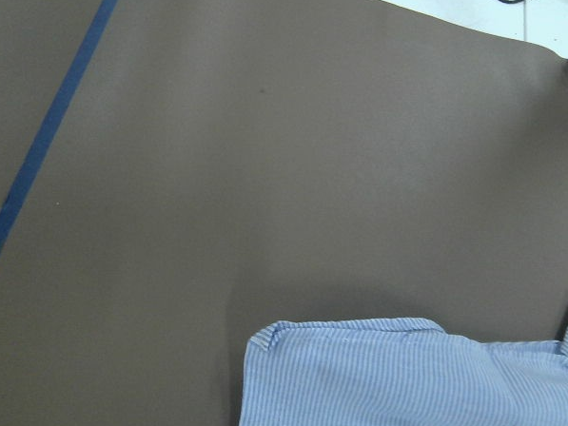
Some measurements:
Can you see whether the surface at x=344, y=396 or the surface at x=60, y=95 is farther from the camera?
the surface at x=60, y=95
Would you say the surface at x=39, y=68 is behind the surface at x=41, y=335, depth-wise, from the camera's view? Return a boolean.
true
Range to the surface at x=442, y=300 (meters)?
0.283 meters
So how far is the surface at x=344, y=396 from the surface at x=245, y=261 (meters)?
0.093 meters
How much distance separates the camera from the surface at x=107, y=28 (meters)?
0.302 meters
Give the 3D distance separating the surface at x=442, y=300 and the surface at x=107, y=28. [meters]
0.289 meters
Please tell me the depth of the surface at x=245, y=261 as seen from the camera. [meters]
0.267 meters
